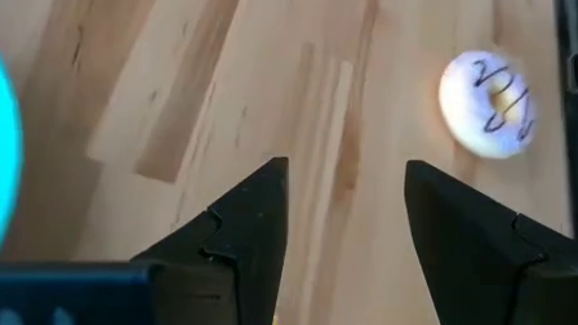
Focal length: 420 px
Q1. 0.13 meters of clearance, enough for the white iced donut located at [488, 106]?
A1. Yep.

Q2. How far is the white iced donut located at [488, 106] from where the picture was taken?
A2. The distance from the camera to the white iced donut located at [488, 106] comes out to 0.301 meters.

